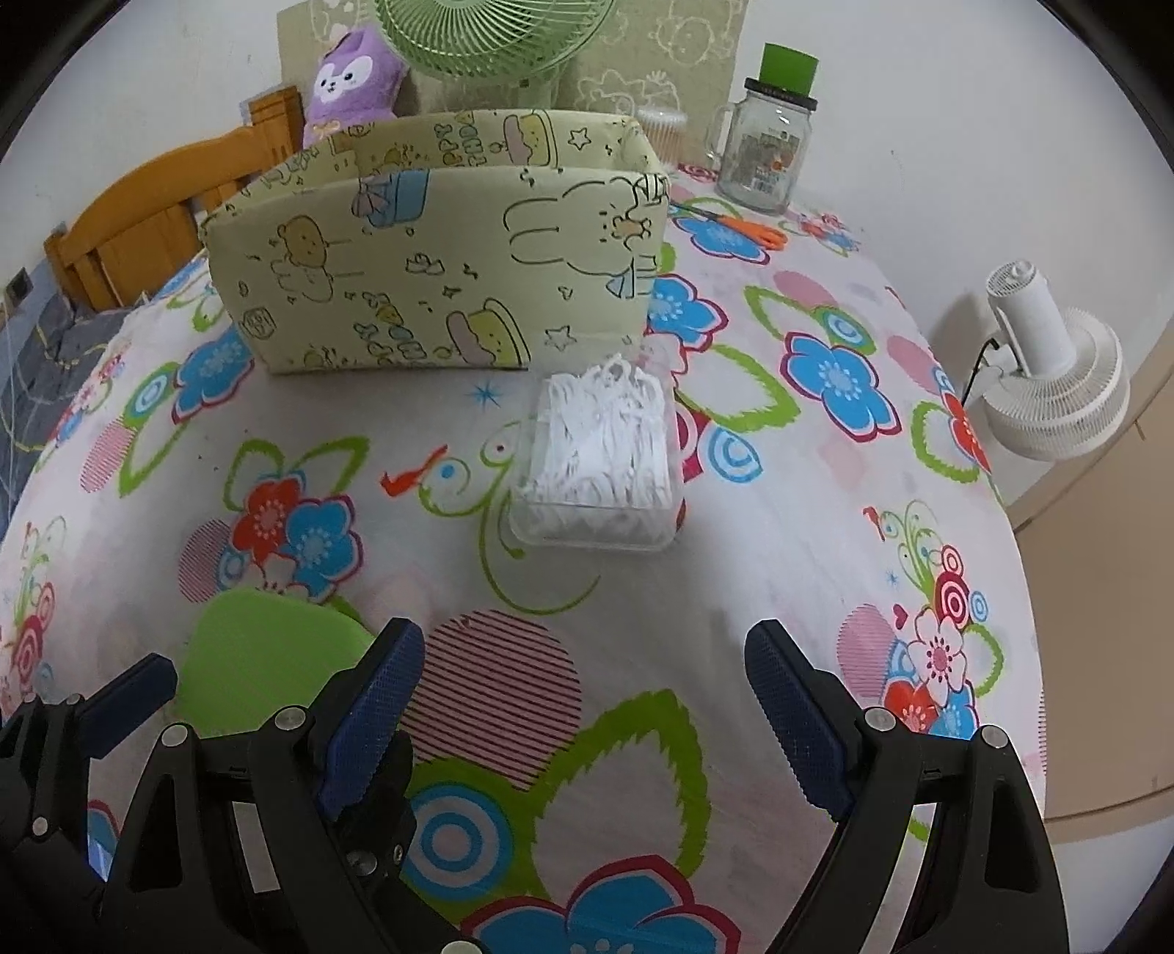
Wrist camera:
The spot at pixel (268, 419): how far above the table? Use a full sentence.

Relative to the table, the height of the spot at pixel (268, 419) is 0.00 m.

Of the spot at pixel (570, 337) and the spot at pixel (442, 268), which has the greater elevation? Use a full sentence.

The one that's higher is the spot at pixel (442, 268).

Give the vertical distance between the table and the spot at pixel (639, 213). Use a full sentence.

Measured up from the table, the spot at pixel (639, 213) is at 0.08 m.

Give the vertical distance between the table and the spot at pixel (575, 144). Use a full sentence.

The spot at pixel (575, 144) is 0.07 m above the table.

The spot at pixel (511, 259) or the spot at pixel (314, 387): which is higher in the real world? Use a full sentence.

Of the spot at pixel (511, 259) and the spot at pixel (314, 387), the spot at pixel (511, 259) is higher.

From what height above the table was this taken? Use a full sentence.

The camera is 0.14 m above the table.

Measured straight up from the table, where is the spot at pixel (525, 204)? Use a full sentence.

Measured up from the table, the spot at pixel (525, 204) is at 0.09 m.

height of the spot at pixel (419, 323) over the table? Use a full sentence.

Relative to the table, the height of the spot at pixel (419, 323) is 0.03 m.

